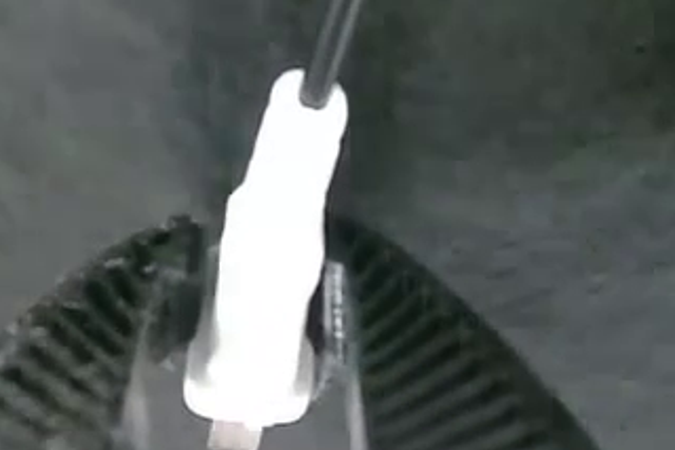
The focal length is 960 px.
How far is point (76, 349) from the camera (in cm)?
10.1
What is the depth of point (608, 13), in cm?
12.1
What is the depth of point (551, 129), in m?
0.132
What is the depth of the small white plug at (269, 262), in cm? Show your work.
Actual span ≈ 1.4 cm
Edges: (217, 255), (321, 270)
Span in pixels = √((321 − 217)² + (270 − 255)²) = 105 px
Distance from the camera = focal length × actual span / span in pixels = 960 × 1.4 / 105 = 12.8 cm
